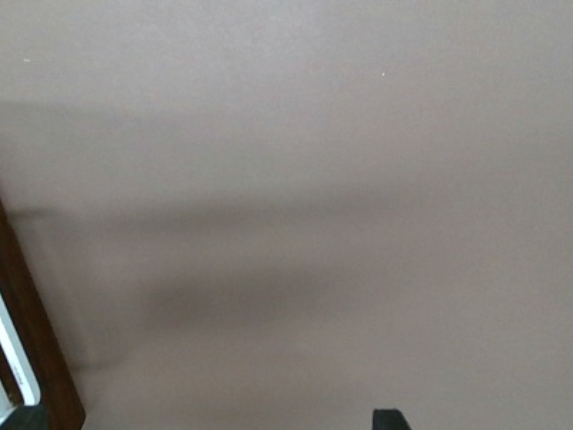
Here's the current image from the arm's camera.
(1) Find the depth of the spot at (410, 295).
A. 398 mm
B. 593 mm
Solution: B
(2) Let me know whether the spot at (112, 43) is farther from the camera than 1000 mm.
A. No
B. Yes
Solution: A
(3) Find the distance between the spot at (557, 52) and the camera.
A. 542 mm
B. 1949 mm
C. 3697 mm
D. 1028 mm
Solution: A
